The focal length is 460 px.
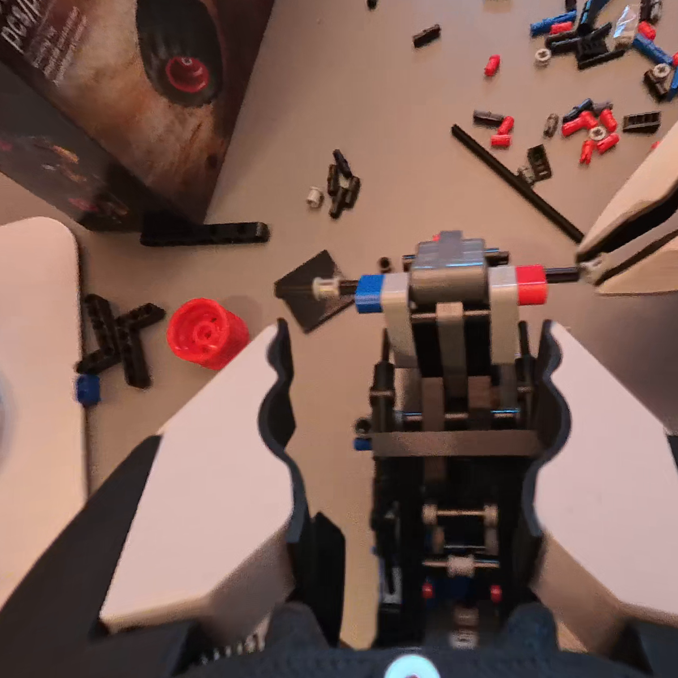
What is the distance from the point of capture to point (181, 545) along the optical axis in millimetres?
71

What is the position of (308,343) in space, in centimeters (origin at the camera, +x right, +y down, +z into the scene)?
(-1.2, 0.3, 23.1)

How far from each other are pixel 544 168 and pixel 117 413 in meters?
0.25

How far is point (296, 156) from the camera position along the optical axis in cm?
26.5

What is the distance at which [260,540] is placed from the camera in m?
0.07

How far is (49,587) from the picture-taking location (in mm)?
68

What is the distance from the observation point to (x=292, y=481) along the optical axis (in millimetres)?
80

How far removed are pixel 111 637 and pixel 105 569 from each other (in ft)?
0.04

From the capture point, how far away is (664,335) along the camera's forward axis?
180mm

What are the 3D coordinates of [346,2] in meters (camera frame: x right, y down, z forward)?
(0.008, -0.196, 0.285)

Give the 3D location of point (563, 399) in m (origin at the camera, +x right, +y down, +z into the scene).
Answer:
(0.048, 0.013, 0.090)

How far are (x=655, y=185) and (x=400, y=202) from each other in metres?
0.14

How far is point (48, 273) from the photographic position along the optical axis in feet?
0.94

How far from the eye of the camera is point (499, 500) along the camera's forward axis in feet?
0.43

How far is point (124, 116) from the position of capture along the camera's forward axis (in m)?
0.21
